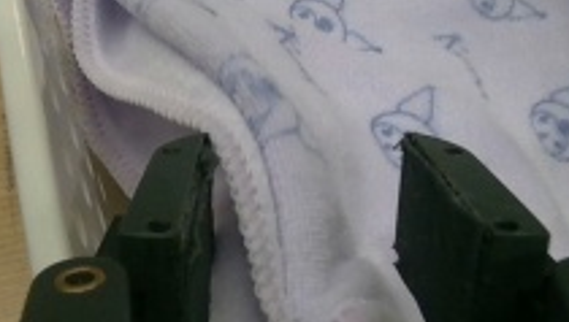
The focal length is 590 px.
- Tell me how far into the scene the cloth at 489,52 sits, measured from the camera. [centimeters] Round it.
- 18 centimetres
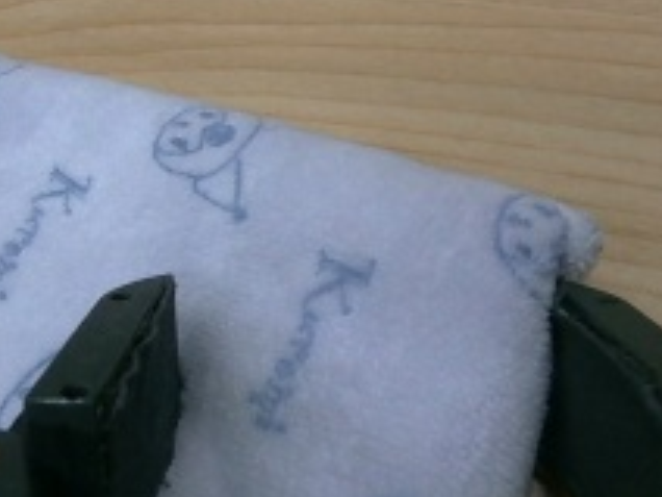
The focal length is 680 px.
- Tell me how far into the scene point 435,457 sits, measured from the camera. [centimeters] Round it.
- 7 centimetres
